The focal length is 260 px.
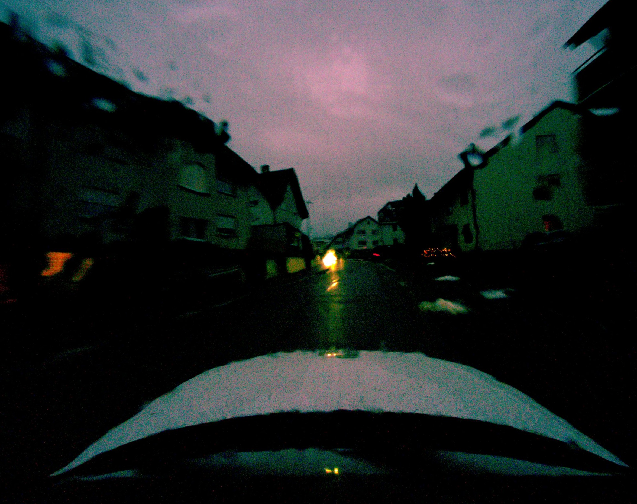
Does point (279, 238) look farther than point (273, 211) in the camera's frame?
No

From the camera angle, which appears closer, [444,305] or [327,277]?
[444,305]

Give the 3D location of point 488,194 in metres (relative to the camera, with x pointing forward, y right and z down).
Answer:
(17.33, 11.67, -3.86)

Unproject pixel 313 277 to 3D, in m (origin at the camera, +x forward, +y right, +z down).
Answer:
(18.67, -0.34, 1.77)

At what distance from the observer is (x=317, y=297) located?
931 cm

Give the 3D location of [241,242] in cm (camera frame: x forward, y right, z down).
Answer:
(1906, -544, -62)

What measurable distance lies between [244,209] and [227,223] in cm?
209

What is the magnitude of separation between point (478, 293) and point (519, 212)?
13436 mm

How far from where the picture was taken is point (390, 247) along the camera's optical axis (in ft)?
136

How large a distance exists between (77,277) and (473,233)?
2200 cm

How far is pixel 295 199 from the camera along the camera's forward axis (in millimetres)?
37378

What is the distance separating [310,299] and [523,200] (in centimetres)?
1696

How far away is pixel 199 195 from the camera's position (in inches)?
568

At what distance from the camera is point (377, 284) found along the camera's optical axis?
12.2 metres

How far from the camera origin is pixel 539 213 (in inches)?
661

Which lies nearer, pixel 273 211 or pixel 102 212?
pixel 102 212

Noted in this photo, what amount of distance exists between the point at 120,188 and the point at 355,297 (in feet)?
38.3

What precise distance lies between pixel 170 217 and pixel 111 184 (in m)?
2.61

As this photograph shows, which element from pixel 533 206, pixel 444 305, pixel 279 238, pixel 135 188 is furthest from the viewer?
pixel 279 238

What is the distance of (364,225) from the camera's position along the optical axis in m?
70.7

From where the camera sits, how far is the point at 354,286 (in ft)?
39.7

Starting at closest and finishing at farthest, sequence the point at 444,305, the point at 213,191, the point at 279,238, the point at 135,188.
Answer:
the point at 444,305 < the point at 135,188 < the point at 213,191 < the point at 279,238

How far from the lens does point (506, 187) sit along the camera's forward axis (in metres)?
17.2
